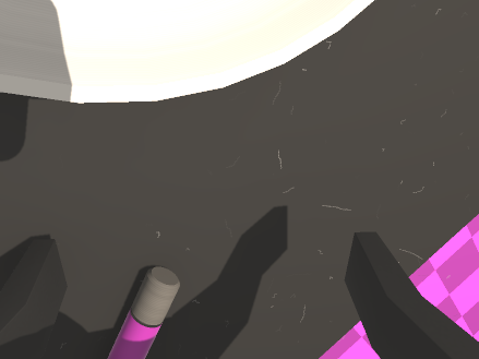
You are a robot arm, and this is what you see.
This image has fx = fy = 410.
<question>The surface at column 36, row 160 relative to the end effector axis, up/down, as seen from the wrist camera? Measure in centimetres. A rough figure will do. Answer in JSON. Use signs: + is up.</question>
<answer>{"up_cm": 3}</answer>
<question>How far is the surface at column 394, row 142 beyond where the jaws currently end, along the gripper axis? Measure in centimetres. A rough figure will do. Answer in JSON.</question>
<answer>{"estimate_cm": 4}</answer>
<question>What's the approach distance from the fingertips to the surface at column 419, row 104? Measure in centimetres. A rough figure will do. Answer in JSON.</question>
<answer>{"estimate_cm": 5}</answer>
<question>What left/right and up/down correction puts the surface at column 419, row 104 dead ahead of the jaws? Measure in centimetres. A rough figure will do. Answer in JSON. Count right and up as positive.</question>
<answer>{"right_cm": 7, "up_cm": 3}</answer>
